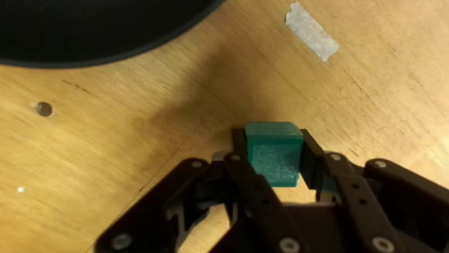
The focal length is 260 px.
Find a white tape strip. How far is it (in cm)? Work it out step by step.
Pixel: (311, 31)
Edges: (301, 40), (318, 23)
Span in pixels = sqrt((318 - 301)^2 + (40 - 23)^2) = 24 px
Real span ≈ 1.4 cm
Distance = focal length * real span / span in pixels = 260 * 1.4 / 24 = 15.2 cm
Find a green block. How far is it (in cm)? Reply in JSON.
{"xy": [274, 163], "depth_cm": 14.9}
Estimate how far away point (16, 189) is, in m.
0.178
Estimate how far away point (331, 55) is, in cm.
16.7
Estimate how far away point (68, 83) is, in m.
0.156
